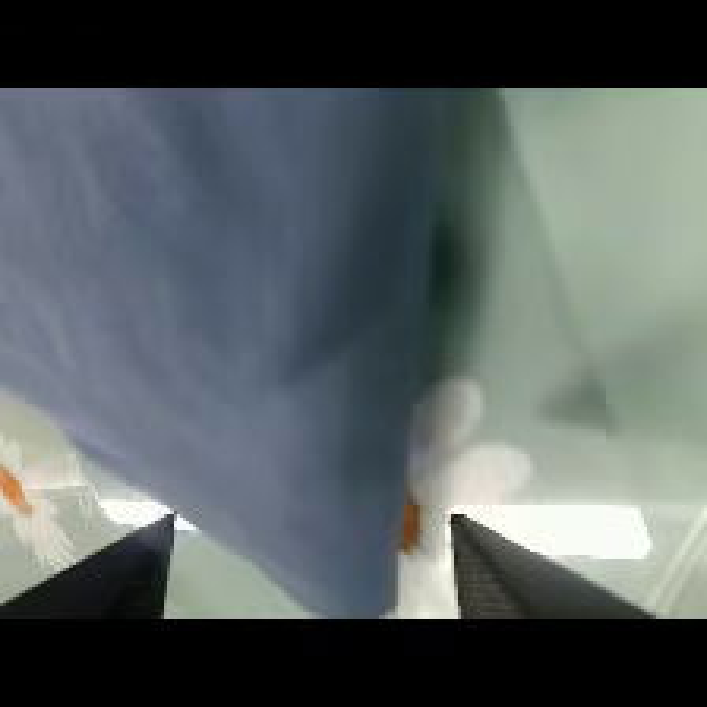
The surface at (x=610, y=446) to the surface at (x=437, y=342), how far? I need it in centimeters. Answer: 5.0 cm
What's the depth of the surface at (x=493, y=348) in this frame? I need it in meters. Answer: 0.178 m
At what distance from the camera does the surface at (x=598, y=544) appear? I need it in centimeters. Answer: 18.1 cm
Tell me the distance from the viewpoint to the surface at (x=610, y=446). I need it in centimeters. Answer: 16.6 cm
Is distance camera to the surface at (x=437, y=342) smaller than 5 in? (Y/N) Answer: N
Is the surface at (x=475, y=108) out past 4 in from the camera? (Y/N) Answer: Y
